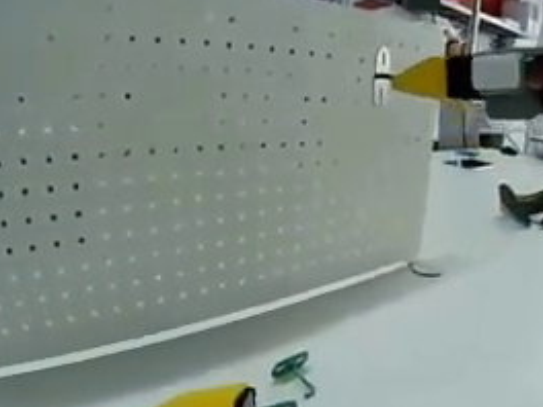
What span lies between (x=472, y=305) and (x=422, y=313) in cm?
7.9

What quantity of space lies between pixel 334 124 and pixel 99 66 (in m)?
0.285

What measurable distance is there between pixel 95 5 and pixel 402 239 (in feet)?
1.739

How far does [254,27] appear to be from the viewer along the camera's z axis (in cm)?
42.8

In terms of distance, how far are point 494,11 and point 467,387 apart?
503.5 centimetres

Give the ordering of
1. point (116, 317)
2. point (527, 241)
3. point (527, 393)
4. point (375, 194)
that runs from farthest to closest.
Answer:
1. point (527, 241)
2. point (375, 194)
3. point (116, 317)
4. point (527, 393)

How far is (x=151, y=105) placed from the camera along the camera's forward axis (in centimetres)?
39.8

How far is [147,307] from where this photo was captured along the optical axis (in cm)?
44.9

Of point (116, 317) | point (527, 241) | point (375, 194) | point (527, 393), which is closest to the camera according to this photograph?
point (527, 393)

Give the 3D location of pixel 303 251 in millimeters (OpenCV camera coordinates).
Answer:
(39, 60, 547)

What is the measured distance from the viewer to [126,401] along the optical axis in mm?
364

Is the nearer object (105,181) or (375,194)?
(105,181)

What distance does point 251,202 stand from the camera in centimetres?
48.7

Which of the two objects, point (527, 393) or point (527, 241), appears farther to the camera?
point (527, 241)

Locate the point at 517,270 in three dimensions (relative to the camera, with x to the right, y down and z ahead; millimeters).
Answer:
(399, 117, 630)

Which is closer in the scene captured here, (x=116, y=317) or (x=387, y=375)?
(x=387, y=375)

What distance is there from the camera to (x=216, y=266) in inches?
19.06

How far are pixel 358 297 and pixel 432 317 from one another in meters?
0.104

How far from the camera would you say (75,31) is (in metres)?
0.339

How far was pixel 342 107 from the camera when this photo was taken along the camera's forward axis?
0.517 metres

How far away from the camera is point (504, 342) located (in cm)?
43.7

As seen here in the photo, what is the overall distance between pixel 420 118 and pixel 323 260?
0.248 metres

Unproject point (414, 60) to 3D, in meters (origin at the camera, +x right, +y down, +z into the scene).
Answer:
(0.192, -0.201, 0.560)
